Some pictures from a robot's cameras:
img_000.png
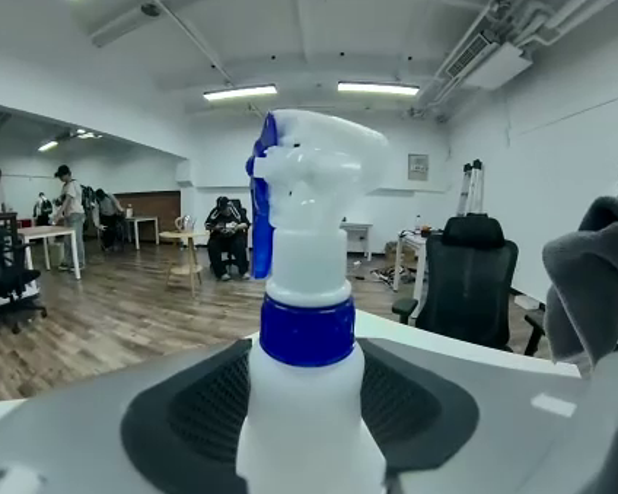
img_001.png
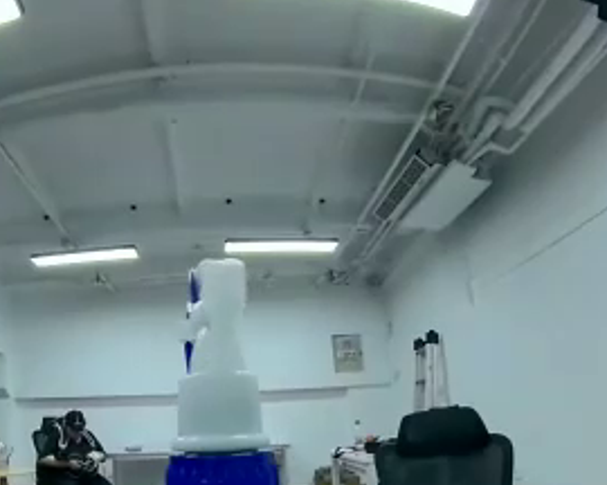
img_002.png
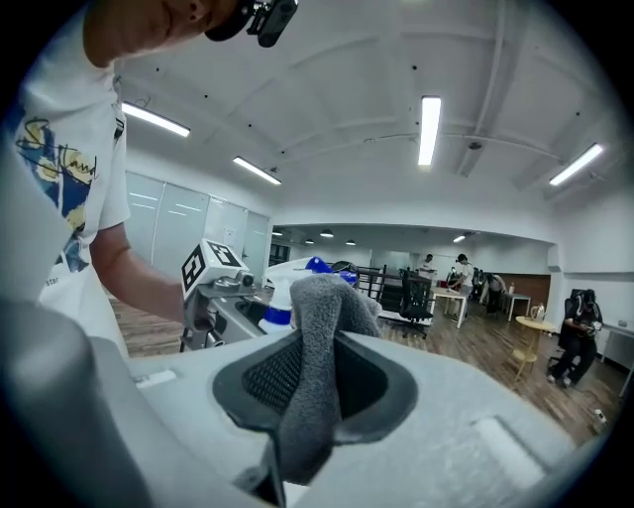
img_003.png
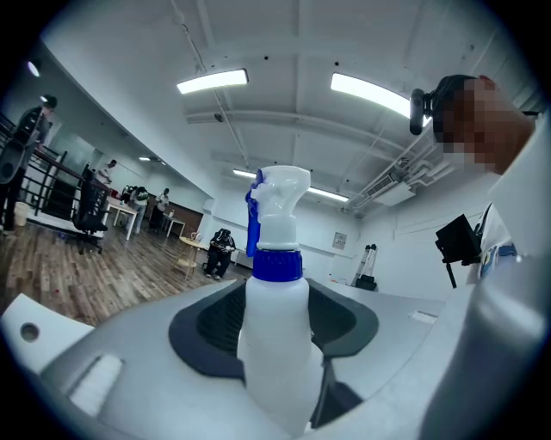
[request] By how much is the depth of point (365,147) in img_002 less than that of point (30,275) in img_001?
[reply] 3.6 feet
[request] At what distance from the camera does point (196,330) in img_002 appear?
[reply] roughly 0.5 feet
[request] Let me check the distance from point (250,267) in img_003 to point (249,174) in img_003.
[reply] roughly 10.1 feet
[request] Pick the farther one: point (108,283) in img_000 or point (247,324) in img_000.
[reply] point (108,283) in img_000
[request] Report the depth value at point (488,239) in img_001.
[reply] roughly 10.8 feet
